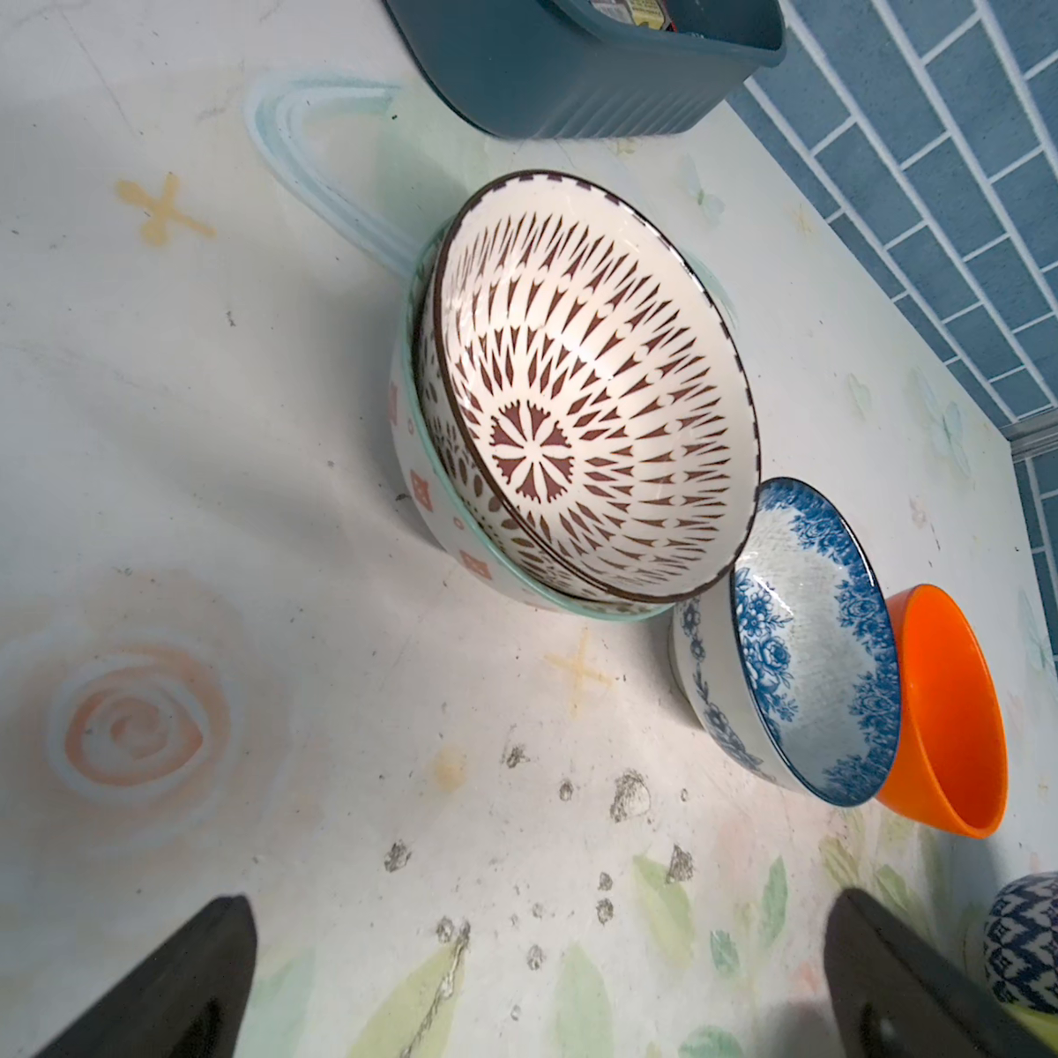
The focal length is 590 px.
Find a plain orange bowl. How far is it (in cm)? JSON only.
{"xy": [964, 743], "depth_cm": 30.2}
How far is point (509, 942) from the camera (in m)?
0.181
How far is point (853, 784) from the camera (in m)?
0.223
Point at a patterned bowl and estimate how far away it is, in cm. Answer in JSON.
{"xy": [781, 641], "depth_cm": 27.2}
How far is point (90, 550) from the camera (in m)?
0.140
